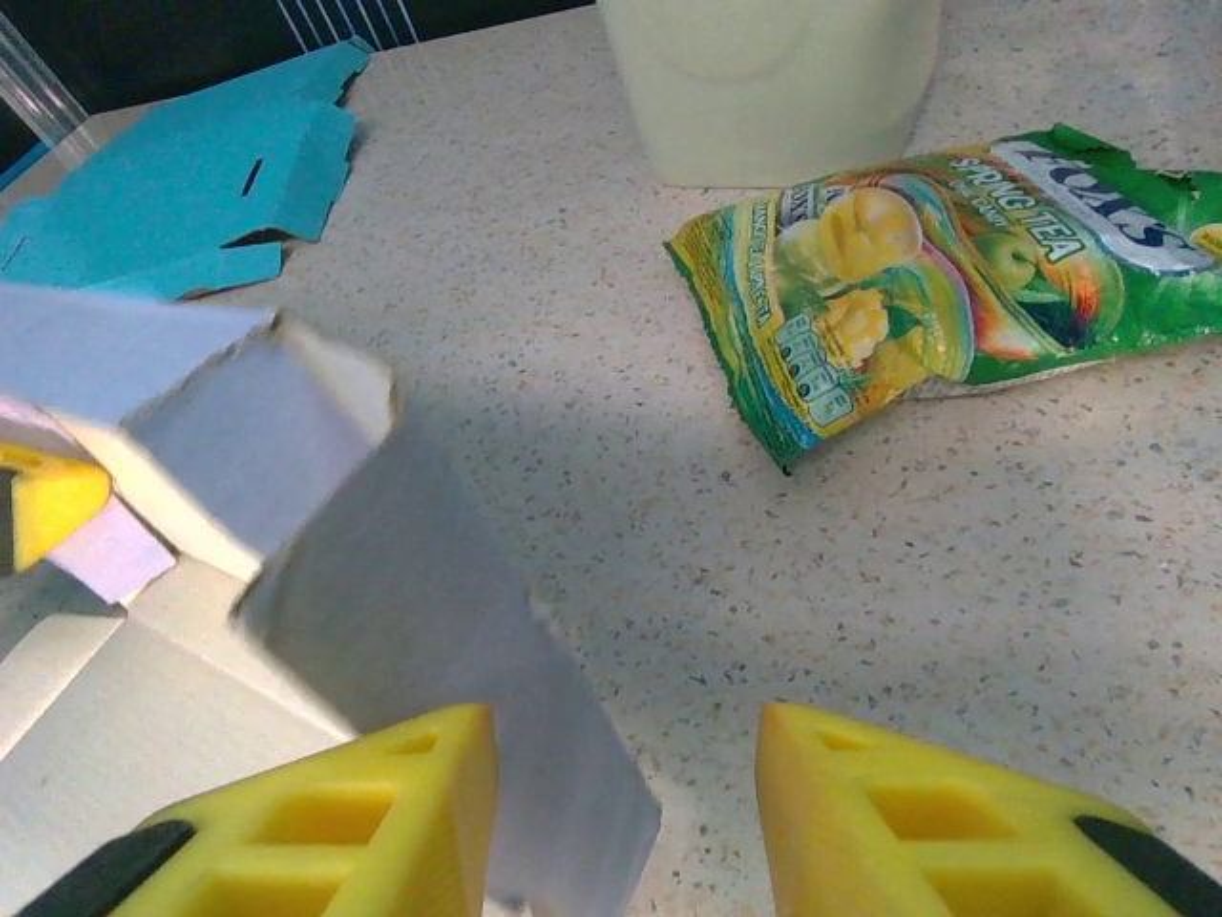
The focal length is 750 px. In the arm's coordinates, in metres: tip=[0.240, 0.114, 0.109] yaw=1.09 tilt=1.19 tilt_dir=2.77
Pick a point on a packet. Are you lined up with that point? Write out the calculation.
Packet: at (1028, 256)
Where the gripper would land if lowered vertically: (747, 903)
Offset right in the image ~ 0.106 m
Offset up in the image ~ 0.152 m
Image right, in the arm's axes = (cos(yaw), sin(yaw)) = (cos(1.09), sin(1.09)) = (0.462, 0.887)
Image up, in the arm's axes = (-sin(yaw), cos(yaw)) = (-0.887, 0.462)
Move = offset right * image right + offset up * image up = 0.106 * (0.462, 0.887) + 0.152 * (-0.887, 0.462) = (-0.086, 0.164) m
New position = tip + move = (0.240, 0.114) + (-0.086, 0.164) = (0.154, 0.278) m
Length of the move = sqrt((-0.086)**2 + 0.164**2) = 0.185 m
Lined up (within 0.02 m)? 0.185 >= 0.02, so no
